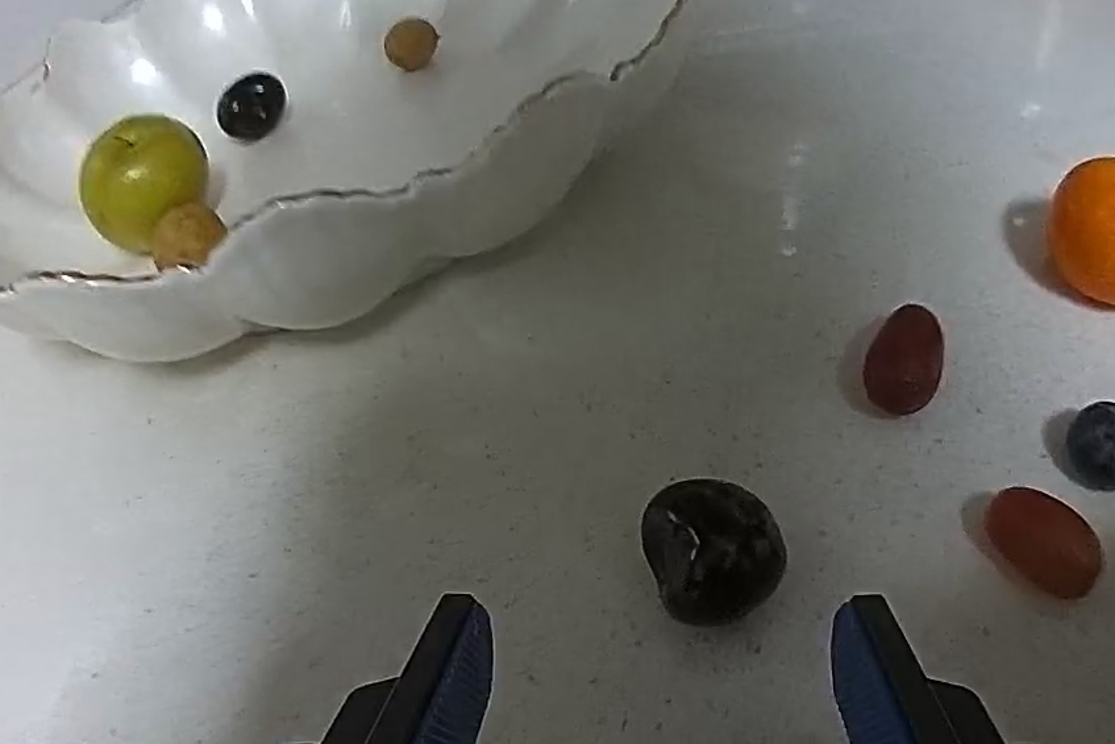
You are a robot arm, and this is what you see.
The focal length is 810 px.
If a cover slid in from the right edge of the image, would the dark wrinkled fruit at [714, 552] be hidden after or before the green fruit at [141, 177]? before
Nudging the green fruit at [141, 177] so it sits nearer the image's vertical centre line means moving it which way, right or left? right
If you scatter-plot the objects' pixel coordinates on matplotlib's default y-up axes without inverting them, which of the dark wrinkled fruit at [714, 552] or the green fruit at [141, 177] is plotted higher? the dark wrinkled fruit
